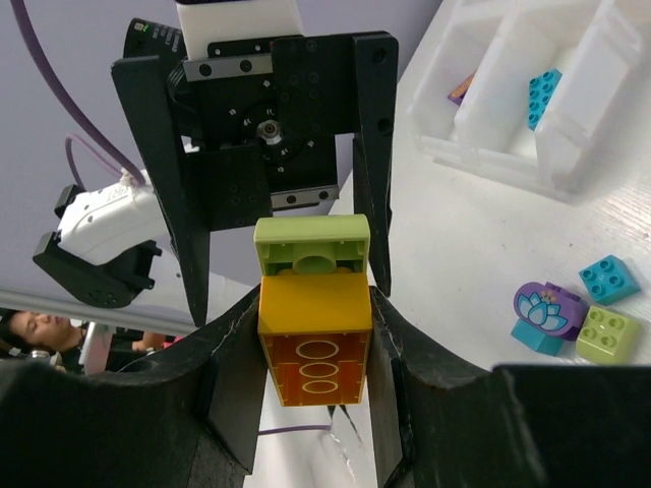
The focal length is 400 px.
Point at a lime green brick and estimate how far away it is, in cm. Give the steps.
Position in the image: (306, 244)
Edges: (255, 246), (369, 243)
Apparent size = sqrt((369 - 255)^2 + (246 - 243)^2) = 114 px
Actual size ≈ 3.3 cm
Distance from the camera = focal length * actual size / apparent size = 400 * 3.3 / 114 = 11.6 cm
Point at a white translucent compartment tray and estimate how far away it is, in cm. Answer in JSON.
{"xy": [510, 41], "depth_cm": 44.5}
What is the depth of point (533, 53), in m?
0.46
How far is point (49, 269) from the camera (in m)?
0.41
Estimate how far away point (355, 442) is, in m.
0.58
